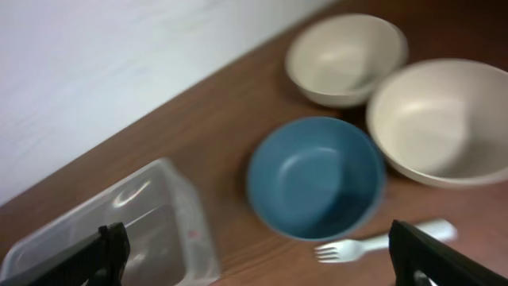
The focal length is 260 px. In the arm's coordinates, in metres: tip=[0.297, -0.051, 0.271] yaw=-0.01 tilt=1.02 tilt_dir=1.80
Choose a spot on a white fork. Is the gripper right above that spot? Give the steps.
White fork: at (344, 250)
Spot straight below the gripper: (330, 280)
Gap right in the image ≈ 0.023 m
Gap up in the image ≈ 0.034 m
Image right, in the arm's axes = (cos(yaw), sin(yaw)) = (cos(-0.01), sin(-0.01)) = (1.000, -0.010)
Image up, in the arm's axes = (-sin(yaw), cos(yaw)) = (0.010, 1.000)
Move = gap right · image right + gap up · image up = 0.023 · (1.000, -0.010) + 0.034 · (0.010, 1.000) = (0.023, 0.034) m
New position = tip + move = (0.297, -0.051) + (0.023, 0.034) = (0.320, -0.017) m
Length of the move = √(0.023² + 0.034²) = 0.041 m
Lined up (within 0.02 m)? 0.041 ≥ 0.02, so no
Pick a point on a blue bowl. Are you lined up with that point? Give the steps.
Blue bowl: at (316, 179)
Spot straight below the gripper: (330, 280)
Gap right in the image ≈ -0.002 m
Gap up in the image ≈ 0.135 m
Image right, in the arm's axes = (cos(yaw), sin(yaw)) = (cos(-0.01), sin(-0.01)) = (1.000, -0.010)
Image up, in the arm's axes = (-sin(yaw), cos(yaw)) = (0.010, 1.000)
Move = gap right · image right + gap up · image up = -0.002 · (1.000, -0.010) + 0.135 · (0.010, 1.000) = (-0.001, 0.135) m
New position = tip + move = (0.297, -0.051) + (-0.001, 0.135) = (0.296, 0.084) m
Length of the move = √((-0.001)² + 0.135²) = 0.135 m
Lined up (within 0.02 m)? 0.135 ≥ 0.02, so no
